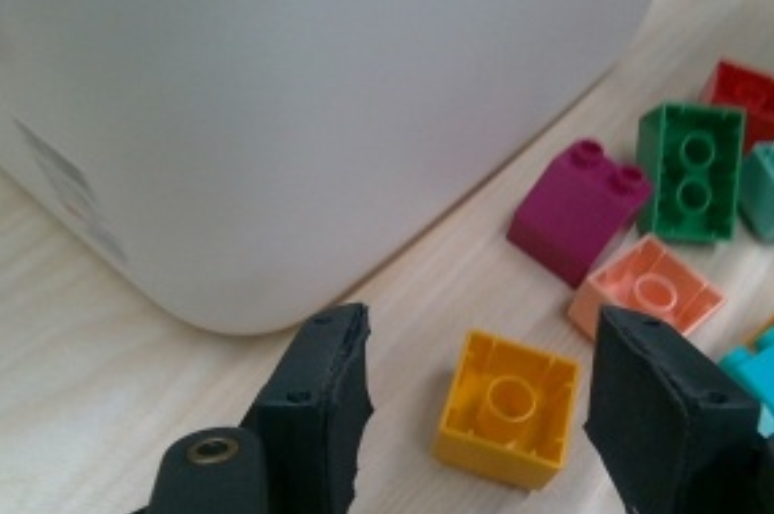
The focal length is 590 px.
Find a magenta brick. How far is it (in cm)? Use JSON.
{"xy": [583, 204], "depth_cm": 19.0}
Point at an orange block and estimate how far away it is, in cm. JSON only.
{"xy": [502, 431], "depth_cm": 14.9}
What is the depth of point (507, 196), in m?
0.223
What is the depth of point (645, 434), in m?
0.083
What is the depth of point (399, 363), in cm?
17.8
